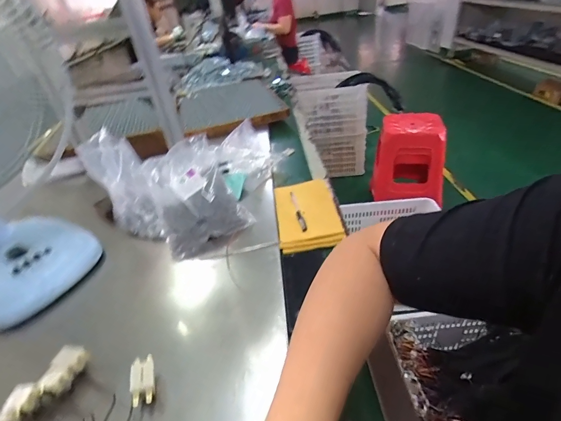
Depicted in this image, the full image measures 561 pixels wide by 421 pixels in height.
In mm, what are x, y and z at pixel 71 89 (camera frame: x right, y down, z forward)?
(-560, -325, 869)

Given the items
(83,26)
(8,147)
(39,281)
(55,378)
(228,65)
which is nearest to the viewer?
(55,378)

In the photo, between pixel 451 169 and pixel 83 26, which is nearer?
pixel 83 26

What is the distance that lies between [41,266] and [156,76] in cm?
53.7

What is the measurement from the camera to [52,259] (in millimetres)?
598

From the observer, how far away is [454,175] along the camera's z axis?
7.235 ft

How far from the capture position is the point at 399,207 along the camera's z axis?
4.963 ft

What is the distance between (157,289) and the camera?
27.70 inches

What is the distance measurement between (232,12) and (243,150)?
66.79 inches

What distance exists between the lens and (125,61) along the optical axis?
82.6 cm

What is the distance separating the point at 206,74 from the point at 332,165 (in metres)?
1.07

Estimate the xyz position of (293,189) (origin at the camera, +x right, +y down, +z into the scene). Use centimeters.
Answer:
(3.0, -5.0, 77.6)

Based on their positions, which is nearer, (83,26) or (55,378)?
(55,378)

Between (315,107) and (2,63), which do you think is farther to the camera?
(315,107)

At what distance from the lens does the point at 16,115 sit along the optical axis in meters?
0.87

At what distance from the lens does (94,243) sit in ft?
2.16

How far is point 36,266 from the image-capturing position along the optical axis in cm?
58.2

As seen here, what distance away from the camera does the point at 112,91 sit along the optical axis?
88.0cm

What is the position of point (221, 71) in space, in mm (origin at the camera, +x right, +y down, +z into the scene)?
(-315, -742, 1735)

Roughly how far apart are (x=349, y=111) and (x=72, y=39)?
178.7cm

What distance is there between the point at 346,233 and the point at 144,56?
2.167ft

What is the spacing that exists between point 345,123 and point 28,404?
2208mm

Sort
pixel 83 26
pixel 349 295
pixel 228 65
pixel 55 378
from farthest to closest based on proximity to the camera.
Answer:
pixel 228 65
pixel 83 26
pixel 55 378
pixel 349 295
